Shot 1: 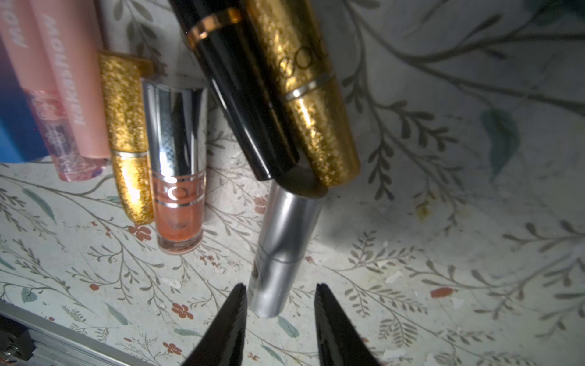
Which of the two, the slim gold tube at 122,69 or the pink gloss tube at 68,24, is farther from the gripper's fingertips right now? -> pink gloss tube
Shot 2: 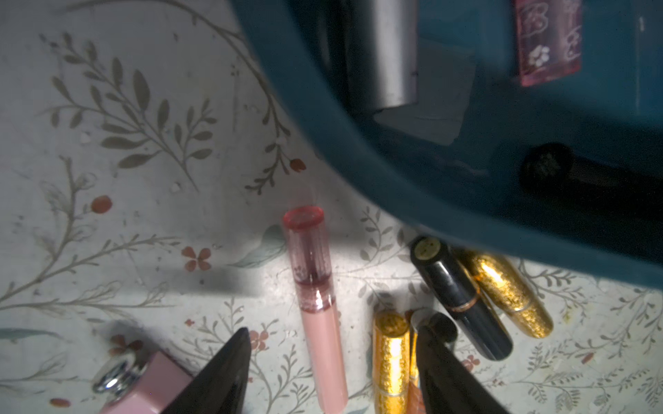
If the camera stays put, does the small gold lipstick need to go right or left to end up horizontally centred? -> left
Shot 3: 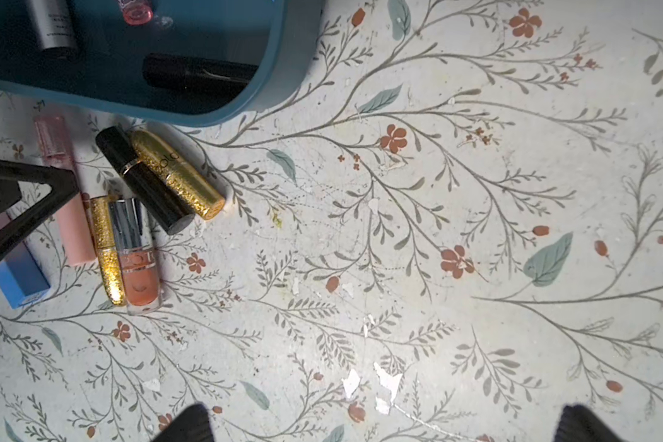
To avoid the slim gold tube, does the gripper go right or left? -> right
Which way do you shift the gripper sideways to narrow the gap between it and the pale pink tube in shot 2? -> left
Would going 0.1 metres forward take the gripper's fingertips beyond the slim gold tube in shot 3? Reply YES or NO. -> NO.
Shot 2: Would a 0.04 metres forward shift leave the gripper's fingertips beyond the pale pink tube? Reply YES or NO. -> YES.
